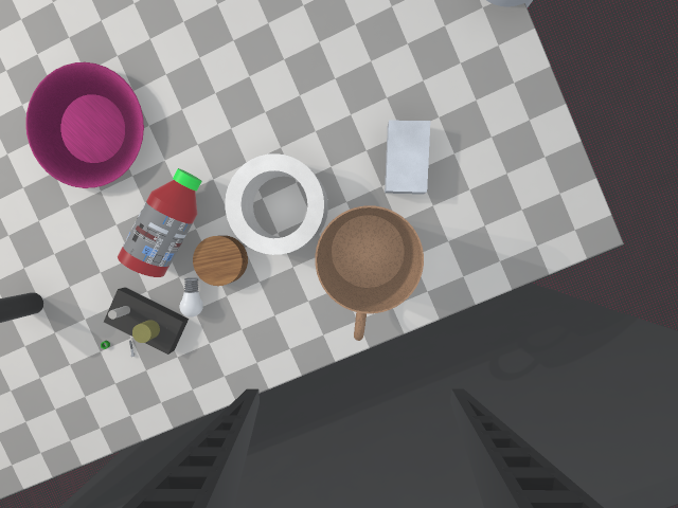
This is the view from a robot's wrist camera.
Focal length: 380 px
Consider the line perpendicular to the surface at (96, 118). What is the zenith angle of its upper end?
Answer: 0 deg.
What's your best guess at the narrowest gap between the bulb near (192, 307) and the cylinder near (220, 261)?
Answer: 0.7 centimetres.
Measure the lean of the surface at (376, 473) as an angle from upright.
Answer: 0 deg.
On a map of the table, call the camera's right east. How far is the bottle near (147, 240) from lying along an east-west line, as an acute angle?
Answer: 60 deg.
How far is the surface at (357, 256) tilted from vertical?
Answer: 90 deg.
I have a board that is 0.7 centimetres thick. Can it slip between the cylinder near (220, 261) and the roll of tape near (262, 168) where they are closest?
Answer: Yes.
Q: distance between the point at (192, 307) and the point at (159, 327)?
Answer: 5.6 centimetres.
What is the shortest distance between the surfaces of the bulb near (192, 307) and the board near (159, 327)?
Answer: 0.9 centimetres.
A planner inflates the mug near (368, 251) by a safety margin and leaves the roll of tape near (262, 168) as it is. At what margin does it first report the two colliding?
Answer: 1.5 centimetres.
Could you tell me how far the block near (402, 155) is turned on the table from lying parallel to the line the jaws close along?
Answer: 88 deg.
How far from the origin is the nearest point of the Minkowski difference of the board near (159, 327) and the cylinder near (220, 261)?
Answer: 6.1 centimetres.
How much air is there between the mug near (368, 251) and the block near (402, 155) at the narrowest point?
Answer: 2.8 centimetres.
